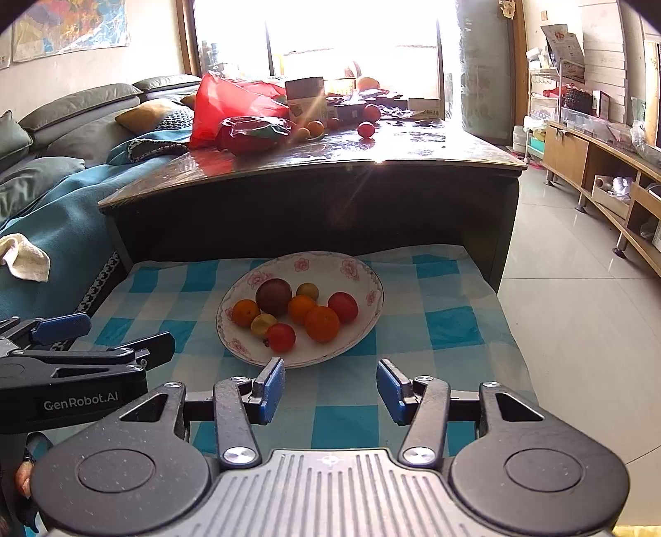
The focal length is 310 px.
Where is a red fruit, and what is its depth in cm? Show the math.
Position in the image: (341, 302)
Edges: (333, 293), (354, 318)
Size in the image = sqrt((354 - 333)^2 + (318 - 293)^2) = 33 px
Actual size: about 3.4 cm
Depth = focal length * actual size / size in the image = 310 * 3.4 / 33 = 31.9 cm
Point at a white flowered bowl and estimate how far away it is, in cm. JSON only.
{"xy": [334, 273], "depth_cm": 37.4}
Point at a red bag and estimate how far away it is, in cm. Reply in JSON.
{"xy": [221, 99], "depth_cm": 57.9}
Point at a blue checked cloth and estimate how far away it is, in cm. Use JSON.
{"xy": [441, 325], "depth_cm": 30.6}
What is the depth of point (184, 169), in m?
0.442
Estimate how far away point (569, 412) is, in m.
0.449
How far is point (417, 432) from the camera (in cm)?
6.5
